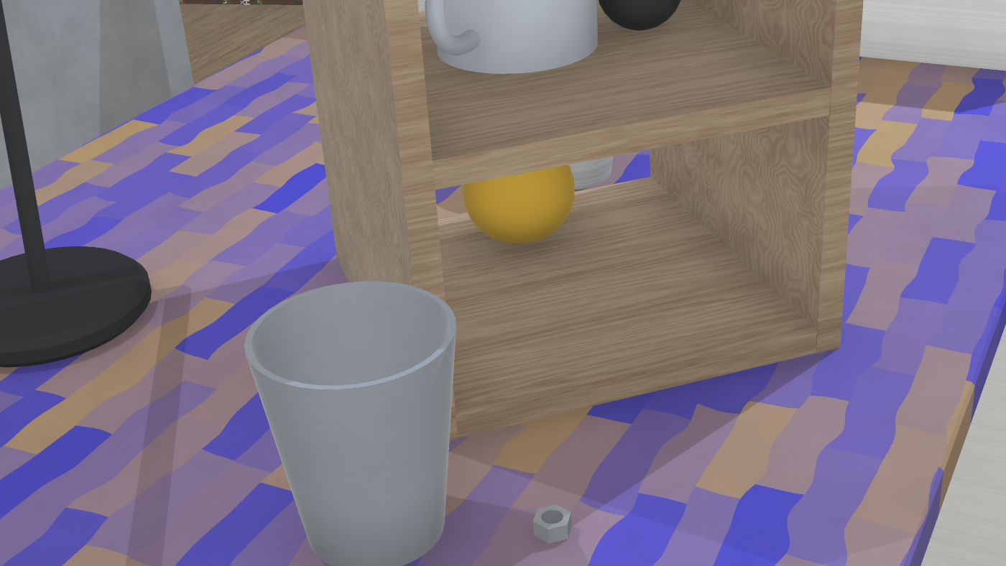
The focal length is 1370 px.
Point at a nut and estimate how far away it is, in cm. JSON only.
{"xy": [552, 523], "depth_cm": 62.5}
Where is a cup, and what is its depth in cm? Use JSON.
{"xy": [365, 432], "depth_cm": 56.8}
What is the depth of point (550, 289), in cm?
80.7
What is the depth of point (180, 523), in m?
0.656
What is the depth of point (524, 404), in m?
0.708
